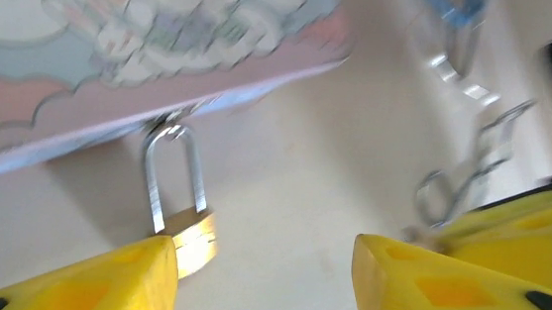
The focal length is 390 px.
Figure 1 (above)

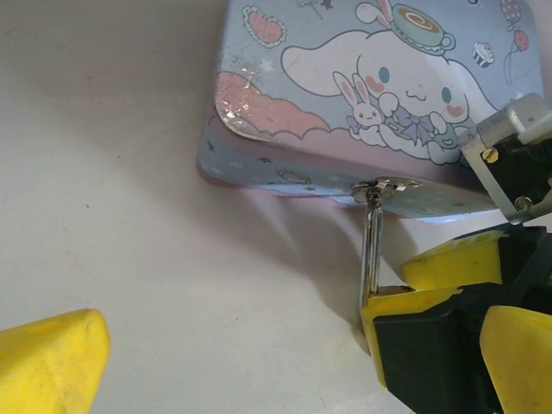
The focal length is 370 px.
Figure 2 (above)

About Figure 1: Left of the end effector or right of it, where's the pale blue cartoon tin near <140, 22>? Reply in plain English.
Going by the photo, left.
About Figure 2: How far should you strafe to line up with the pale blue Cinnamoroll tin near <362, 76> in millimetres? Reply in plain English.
About 30 millimetres right.
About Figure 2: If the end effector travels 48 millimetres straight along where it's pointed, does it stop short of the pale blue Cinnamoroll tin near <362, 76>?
Yes
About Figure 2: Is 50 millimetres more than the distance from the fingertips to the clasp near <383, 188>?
No
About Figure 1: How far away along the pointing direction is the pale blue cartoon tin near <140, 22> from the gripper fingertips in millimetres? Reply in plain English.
About 53 millimetres along the axis.
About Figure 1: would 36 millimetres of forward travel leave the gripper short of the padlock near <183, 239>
Yes
